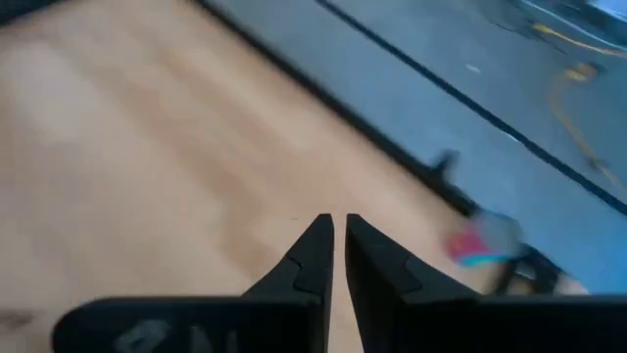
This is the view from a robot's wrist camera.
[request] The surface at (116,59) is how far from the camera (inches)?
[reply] 21.1 inches
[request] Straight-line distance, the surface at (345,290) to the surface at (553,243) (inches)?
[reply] 57.1 inches
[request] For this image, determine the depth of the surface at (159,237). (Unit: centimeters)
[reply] 42.1 centimeters
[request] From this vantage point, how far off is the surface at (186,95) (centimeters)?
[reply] 52.6 centimeters
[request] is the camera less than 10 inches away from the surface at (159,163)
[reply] no
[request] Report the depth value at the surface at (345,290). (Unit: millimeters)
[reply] 426 millimeters
